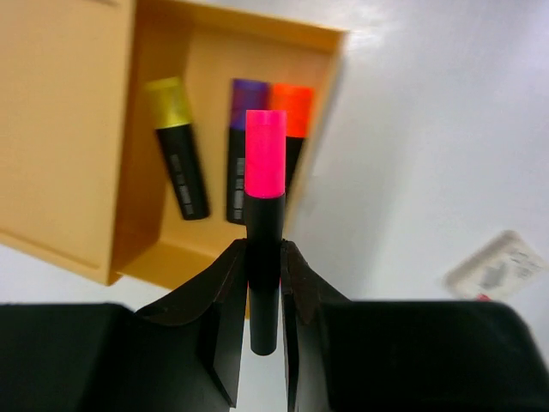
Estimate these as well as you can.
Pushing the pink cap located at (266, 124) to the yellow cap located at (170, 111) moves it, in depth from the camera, farther
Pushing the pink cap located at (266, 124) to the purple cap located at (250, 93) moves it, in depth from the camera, farther
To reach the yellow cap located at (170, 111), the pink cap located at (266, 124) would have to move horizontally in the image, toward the left.
